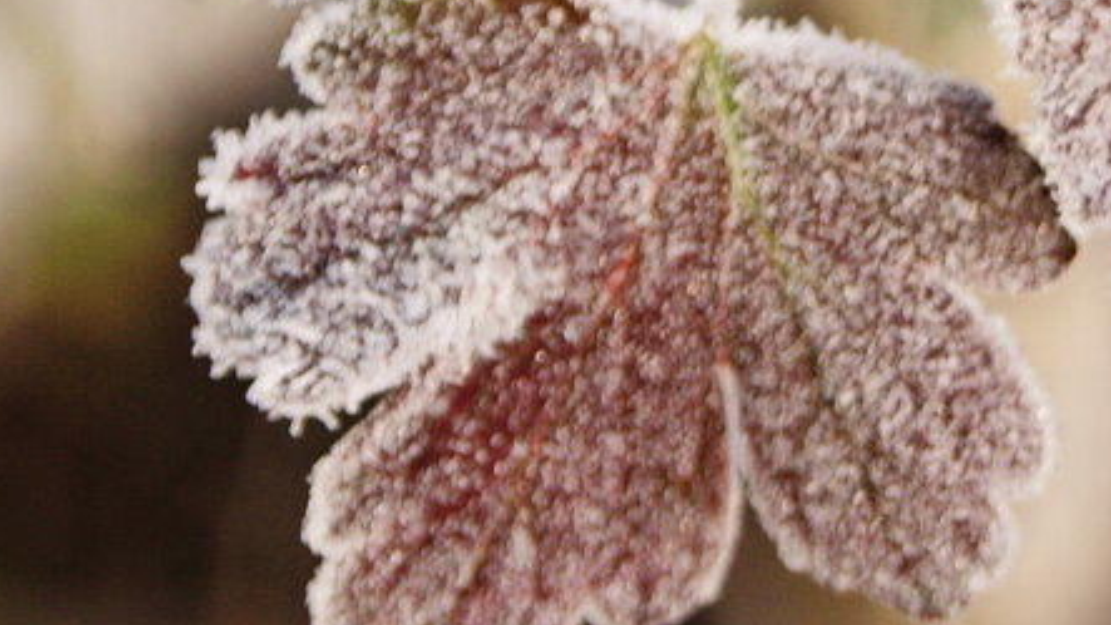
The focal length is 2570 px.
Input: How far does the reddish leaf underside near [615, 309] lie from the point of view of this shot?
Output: It's roughly 97 millimeters from the lens.
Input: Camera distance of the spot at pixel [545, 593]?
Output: It's roughly 96 millimeters from the lens.
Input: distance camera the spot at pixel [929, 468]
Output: Approximately 96 millimeters.
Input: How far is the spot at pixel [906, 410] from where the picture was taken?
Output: 96 millimeters, roughly.
